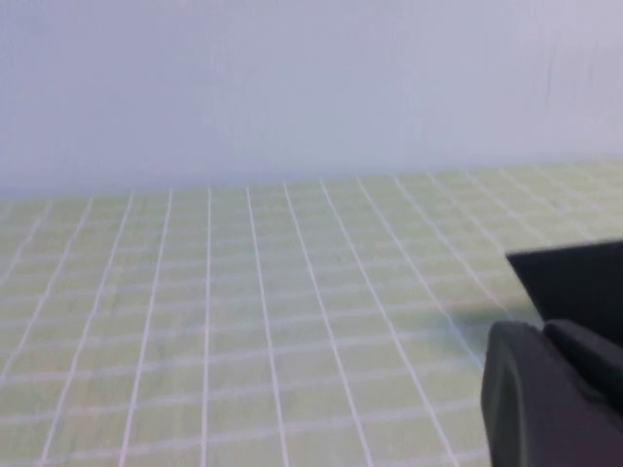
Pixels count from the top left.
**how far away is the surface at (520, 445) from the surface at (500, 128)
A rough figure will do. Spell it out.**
Seven hundred seventy-seven millimetres

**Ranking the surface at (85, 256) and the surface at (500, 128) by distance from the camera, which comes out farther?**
The surface at (500, 128)

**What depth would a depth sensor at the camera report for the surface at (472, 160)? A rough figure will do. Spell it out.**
Eight hundred nine millimetres

